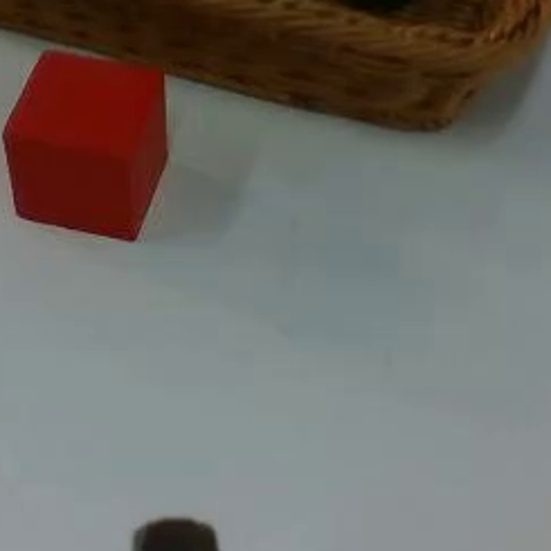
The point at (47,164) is 0.036 metres above the table.
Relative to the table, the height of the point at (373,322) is 0.000 metres.
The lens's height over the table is 0.392 metres.
